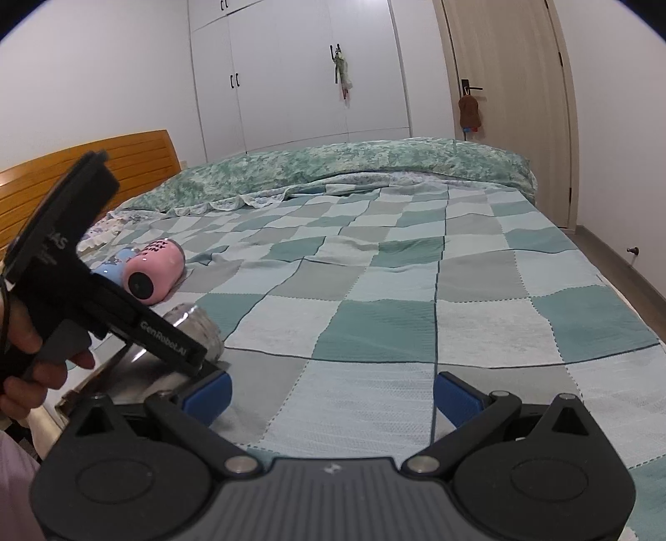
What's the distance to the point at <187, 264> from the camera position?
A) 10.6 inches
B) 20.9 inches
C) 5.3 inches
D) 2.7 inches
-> B
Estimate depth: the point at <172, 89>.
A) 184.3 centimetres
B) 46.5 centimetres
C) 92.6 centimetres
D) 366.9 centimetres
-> A
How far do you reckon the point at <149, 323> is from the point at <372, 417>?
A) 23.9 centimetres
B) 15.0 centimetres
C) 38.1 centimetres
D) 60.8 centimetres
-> B
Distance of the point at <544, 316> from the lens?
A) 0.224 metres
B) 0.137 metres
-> A
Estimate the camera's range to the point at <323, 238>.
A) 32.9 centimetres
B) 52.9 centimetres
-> B
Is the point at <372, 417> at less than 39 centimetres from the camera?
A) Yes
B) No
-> A
